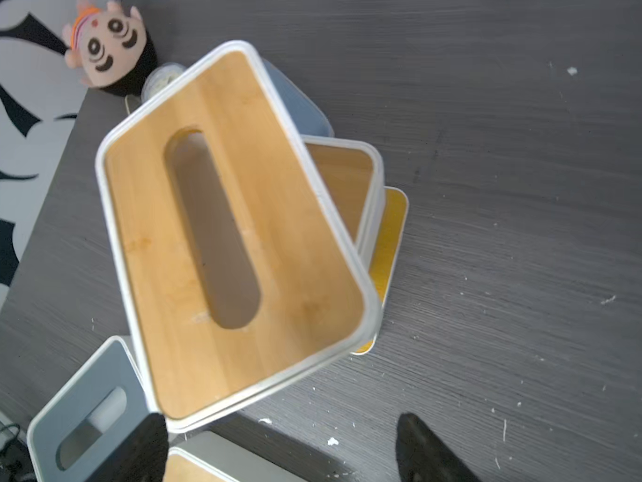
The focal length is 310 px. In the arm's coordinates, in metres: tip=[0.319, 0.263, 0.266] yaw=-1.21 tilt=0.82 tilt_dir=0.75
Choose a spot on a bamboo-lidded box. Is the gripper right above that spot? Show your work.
Bamboo-lidded box: pixel (252, 299)
Where the gripper would land: (378, 370)
Offset right in the picture: about -0.034 m
Offset up in the picture: about 0.042 m
Picture right, in the arm's axes = (cos(yaw), sin(yaw)) = (cos(-1.21), sin(-1.21)) = (0.353, -0.936)
Picture up, in the arm's axes = (-sin(yaw), cos(yaw)) = (0.936, 0.353)
Move = offset right * picture right + offset up * picture up = -0.034 * (0.353, -0.936) + 0.042 * (0.936, 0.353) = (0.027, 0.047) m
New position = tip + move = (0.319, 0.263) + (0.027, 0.047) = (0.346, 0.310) m
Distance to move = sqrt(0.027^2 + 0.047^2) = 0.054 m
Lined up (within 0.02 m)? 0.054 >= 0.02, so no
